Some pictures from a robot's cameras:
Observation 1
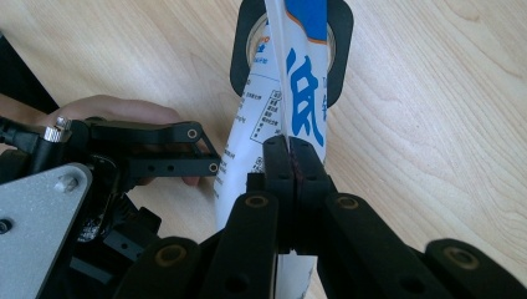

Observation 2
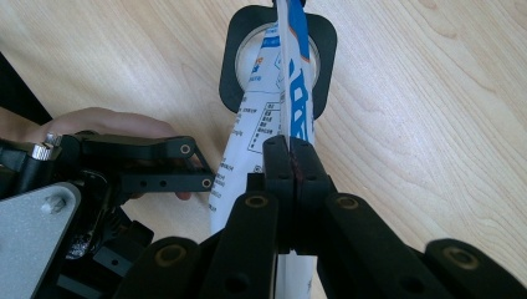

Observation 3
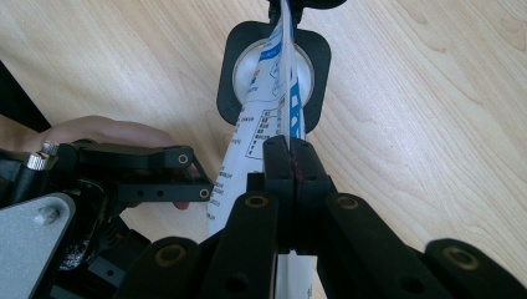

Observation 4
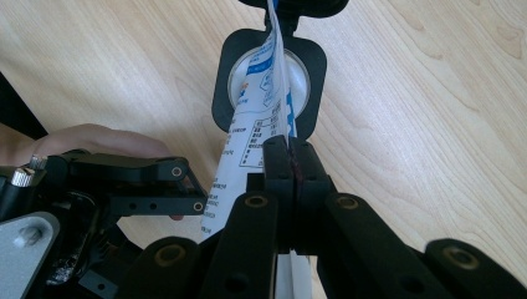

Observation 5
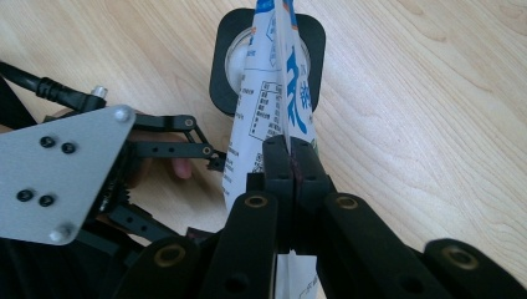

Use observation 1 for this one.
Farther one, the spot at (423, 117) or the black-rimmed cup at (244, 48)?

spot at (423, 117)

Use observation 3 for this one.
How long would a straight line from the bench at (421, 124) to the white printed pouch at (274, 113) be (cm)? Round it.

20

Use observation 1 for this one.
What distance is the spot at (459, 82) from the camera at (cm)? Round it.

24

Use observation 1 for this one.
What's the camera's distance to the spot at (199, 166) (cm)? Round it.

17

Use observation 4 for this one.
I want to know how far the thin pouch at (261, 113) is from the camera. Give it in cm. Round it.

15

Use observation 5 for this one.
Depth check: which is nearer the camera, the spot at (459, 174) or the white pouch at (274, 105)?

white pouch at (274, 105)

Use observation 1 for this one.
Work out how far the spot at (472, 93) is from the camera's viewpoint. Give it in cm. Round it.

24

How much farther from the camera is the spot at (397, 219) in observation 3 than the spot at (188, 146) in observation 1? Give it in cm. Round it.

10

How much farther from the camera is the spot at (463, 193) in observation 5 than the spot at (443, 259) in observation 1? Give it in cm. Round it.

19

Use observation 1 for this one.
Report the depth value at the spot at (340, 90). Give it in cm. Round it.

17

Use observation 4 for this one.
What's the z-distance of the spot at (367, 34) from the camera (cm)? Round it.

26

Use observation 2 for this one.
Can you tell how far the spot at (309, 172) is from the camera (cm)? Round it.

8

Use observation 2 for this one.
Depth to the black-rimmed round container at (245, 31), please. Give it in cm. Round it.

18

